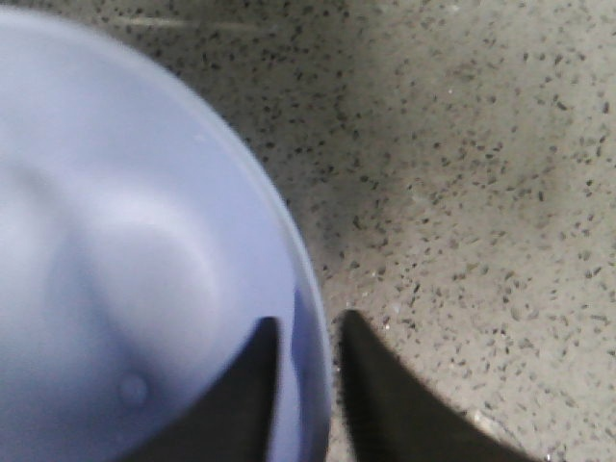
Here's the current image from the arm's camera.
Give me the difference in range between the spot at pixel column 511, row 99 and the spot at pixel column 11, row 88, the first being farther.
3.1 cm
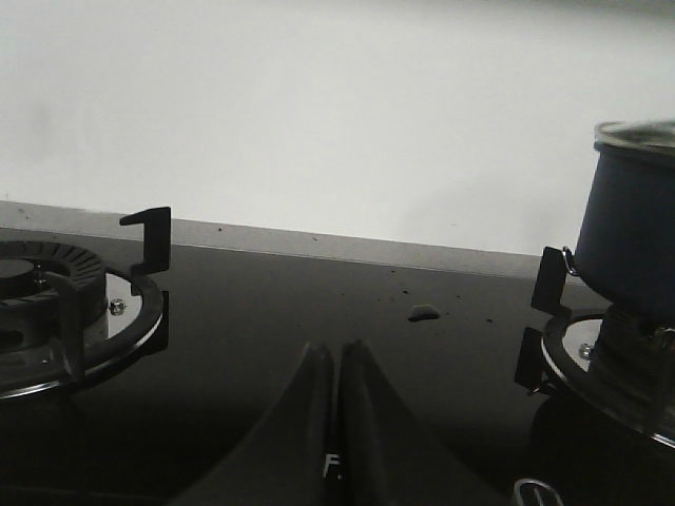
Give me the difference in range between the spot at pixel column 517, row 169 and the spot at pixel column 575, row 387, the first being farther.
24.3 cm
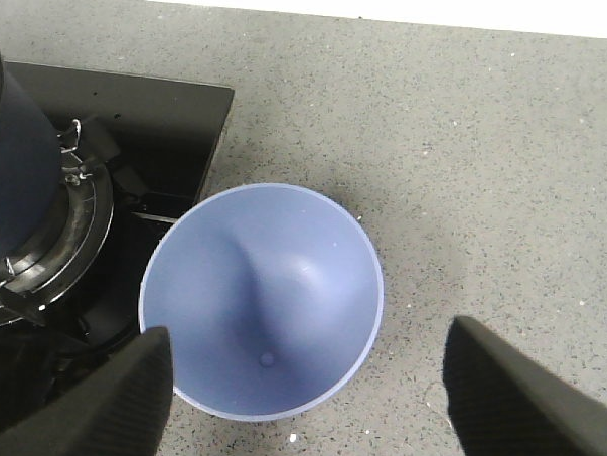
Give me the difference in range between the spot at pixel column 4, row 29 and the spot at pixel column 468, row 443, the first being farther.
41.9 cm
